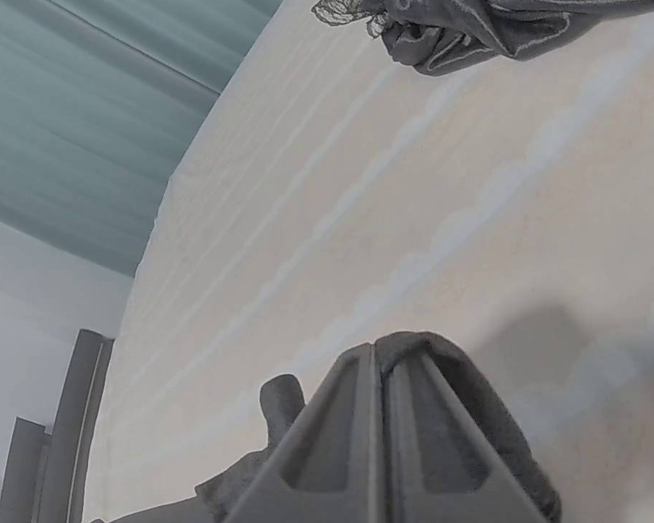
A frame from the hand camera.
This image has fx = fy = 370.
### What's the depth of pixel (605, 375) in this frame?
0.090 metres

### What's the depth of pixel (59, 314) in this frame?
2.169 metres

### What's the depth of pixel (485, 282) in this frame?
0.134 metres

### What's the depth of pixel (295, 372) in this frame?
0.229 metres

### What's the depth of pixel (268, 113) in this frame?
0.505 metres

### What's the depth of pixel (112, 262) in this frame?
2.491 metres

